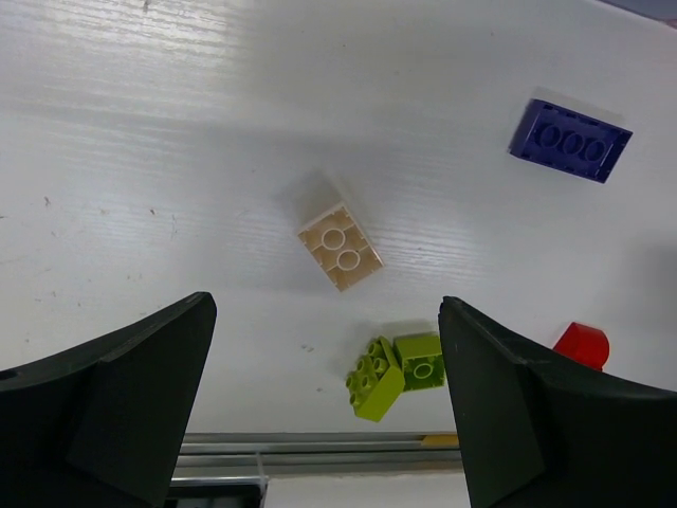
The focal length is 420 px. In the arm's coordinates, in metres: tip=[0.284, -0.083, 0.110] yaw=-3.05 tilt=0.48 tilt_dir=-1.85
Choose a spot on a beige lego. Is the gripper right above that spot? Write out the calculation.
Beige lego: pixel (334, 238)
Going straight down, the gripper lands at: (300, 227)
Gap right in the picture ≈ 0.018 m
Gap up in the picture ≈ -0.008 m
Picture right, in the arm's axes = (cos(yaw), sin(yaw)) = (cos(-3.05), sin(-3.05)) = (-0.996, -0.091)
Picture up, in the arm's axes = (-sin(yaw), cos(yaw)) = (0.091, -0.996)
Move = gap right × picture right + gap up × picture up = 0.018 × (-0.996, -0.091) + (-0.008) × (0.091, -0.996) = (-0.019, 0.006) m
Target = tip + move = (0.284, -0.083) + (-0.019, 0.006) = (0.265, -0.077) m
Distance to move = √((-0.019)² + 0.006²) = 0.01992 m
Lined up (within 0.02 m)? 0.01992 < 0.02, so yes
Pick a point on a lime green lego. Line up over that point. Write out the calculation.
Lime green lego: pixel (374, 385)
Going straight down, the gripper lands at: (300, 227)
Gap right in the picture ≈ 0.044 m
Gap up in the picture ≈ -0.110 m
Picture right, in the arm's axes = (cos(yaw), sin(yaw)) = (cos(-3.05), sin(-3.05)) = (-0.996, -0.091)
Picture up, in the arm's axes = (-sin(yaw), cos(yaw)) = (0.091, -0.996)
Move = gap right × picture right + gap up × picture up = 0.044 × (-0.996, -0.091) + (-0.110) × (0.091, -0.996) = (-0.054, 0.106) m
Target = tip + move = (0.284, -0.083) + (-0.054, 0.106) = (0.230, 0.023) m
Distance to move = √((-0.054)² + 0.106²) = 0.119 m
Lined up before moving (within 0.02 m)? 0.119 ≥ 0.02, so no
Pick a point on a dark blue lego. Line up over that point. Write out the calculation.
Dark blue lego: pixel (557, 138)
Going straight down, the gripper lands at: (300, 227)
Gap right in the picture ≈ 0.145 m
Gap up in the picture ≈ 0.042 m
Picture right, in the arm's axes = (cos(yaw), sin(yaw)) = (cos(-3.05), sin(-3.05)) = (-0.996, -0.091)
Picture up, in the arm's axes = (-sin(yaw), cos(yaw)) = (0.091, -0.996)
Move = gap right × picture right + gap up × picture up = 0.145 × (-0.996, -0.091) + 0.042 × (0.091, -0.996) = (-0.141, -0.055) m
Target = tip + move = (0.284, -0.083) + (-0.141, -0.055) = (0.143, -0.138) m
Distance to move = √((-0.141)² + (-0.055)²) = 0.151 m
Lined up before moving (within 0.02 m)? 0.151 ≥ 0.02, so no
